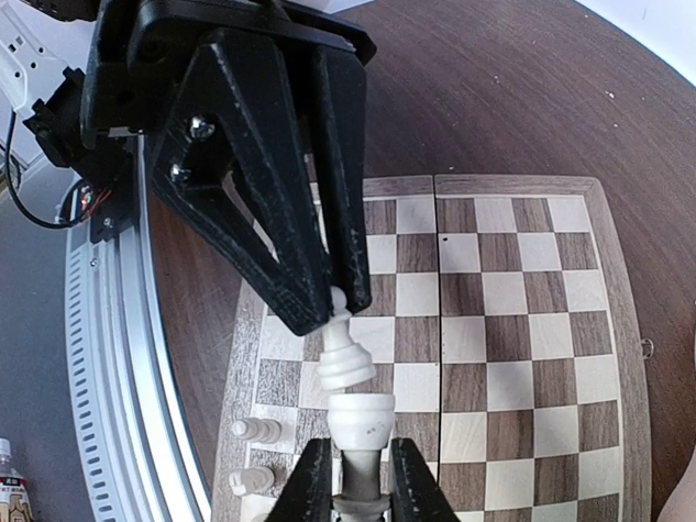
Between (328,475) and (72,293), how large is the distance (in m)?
0.391

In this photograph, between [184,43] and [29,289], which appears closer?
[184,43]

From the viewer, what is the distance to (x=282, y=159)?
0.085 metres

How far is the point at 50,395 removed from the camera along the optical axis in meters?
0.279

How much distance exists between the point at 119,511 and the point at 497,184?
0.409m

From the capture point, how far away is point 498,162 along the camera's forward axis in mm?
308

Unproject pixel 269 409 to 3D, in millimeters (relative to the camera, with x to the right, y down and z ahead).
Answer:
(-51, 96, 225)

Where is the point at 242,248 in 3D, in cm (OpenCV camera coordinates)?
(-3.0, -0.3, 10.4)

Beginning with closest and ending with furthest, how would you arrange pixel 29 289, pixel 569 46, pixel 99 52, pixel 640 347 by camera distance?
pixel 99 52 < pixel 640 347 < pixel 29 289 < pixel 569 46

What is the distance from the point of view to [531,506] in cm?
16.7

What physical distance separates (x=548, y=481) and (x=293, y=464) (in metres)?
0.156

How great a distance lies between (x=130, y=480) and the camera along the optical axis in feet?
0.765

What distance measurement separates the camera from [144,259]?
33.2cm

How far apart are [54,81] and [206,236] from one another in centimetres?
33.1

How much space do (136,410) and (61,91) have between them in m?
0.310

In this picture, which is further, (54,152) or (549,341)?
(54,152)

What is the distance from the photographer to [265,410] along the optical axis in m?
0.225

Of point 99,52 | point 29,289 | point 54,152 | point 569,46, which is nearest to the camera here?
point 99,52

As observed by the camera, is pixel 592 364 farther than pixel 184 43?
Yes

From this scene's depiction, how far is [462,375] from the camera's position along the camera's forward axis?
21.2cm

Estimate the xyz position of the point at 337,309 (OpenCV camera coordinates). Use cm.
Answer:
(-0.3, 1.3, 9.7)

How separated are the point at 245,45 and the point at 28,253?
51.3cm

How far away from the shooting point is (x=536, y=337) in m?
0.213
